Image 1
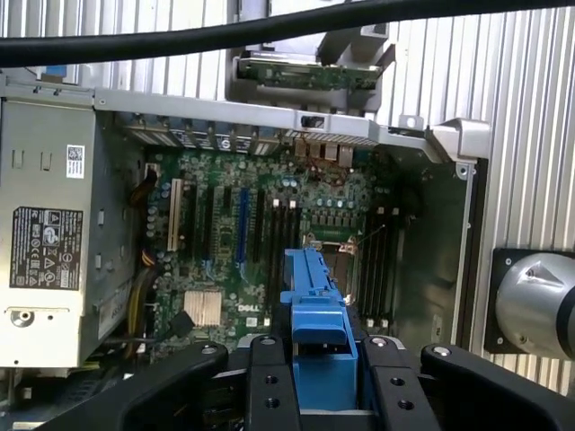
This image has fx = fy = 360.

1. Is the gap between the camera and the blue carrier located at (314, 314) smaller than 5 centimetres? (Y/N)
N
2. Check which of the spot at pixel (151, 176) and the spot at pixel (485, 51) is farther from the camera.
The spot at pixel (485, 51)
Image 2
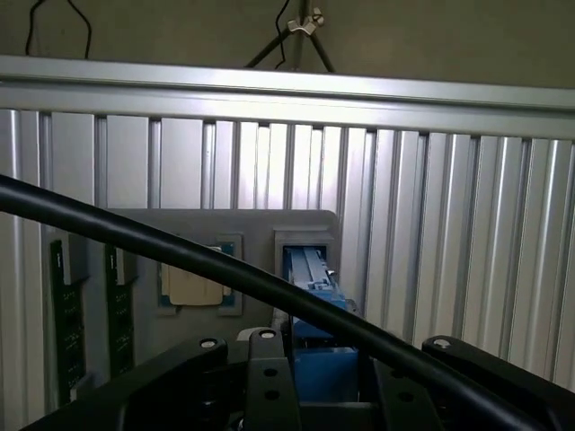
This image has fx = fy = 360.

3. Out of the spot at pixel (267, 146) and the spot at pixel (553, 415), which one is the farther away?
The spot at pixel (267, 146)
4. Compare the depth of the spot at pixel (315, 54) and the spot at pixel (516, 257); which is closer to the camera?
The spot at pixel (516, 257)
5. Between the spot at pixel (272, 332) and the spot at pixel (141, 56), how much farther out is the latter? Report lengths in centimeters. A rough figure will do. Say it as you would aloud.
Ninety-six centimetres
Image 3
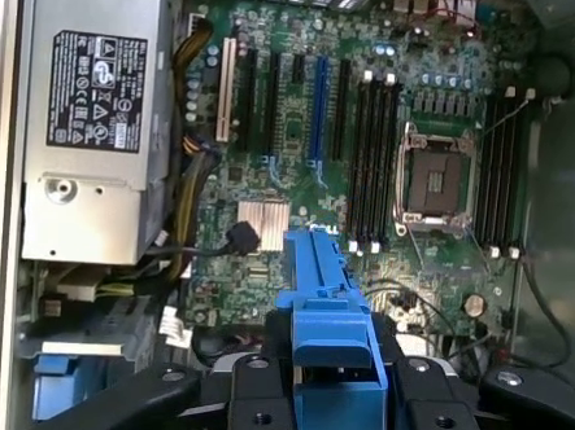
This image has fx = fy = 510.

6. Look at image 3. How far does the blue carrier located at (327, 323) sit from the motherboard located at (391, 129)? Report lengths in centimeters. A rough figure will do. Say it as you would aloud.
Thirty-seven centimetres
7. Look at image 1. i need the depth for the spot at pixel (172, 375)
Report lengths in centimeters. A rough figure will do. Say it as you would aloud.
Nine centimetres
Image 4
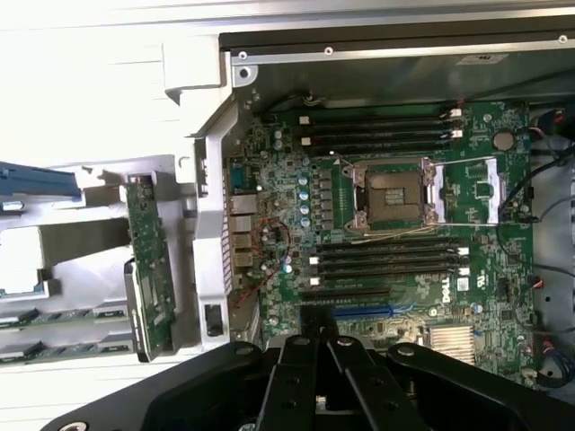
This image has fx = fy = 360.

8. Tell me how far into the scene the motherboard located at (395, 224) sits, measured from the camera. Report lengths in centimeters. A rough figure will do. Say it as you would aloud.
Thirty-six centimetres
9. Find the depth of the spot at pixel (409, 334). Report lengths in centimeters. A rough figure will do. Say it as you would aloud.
Thirty-seven centimetres
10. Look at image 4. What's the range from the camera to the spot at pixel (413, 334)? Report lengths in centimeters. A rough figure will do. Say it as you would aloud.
Thirty-seven centimetres
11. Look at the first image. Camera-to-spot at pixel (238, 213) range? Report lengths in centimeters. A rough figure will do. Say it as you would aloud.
Forty-four centimetres
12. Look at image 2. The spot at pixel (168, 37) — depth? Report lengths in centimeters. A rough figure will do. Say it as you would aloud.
One hundred eight centimetres
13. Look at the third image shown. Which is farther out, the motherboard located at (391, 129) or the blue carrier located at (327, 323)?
The motherboard
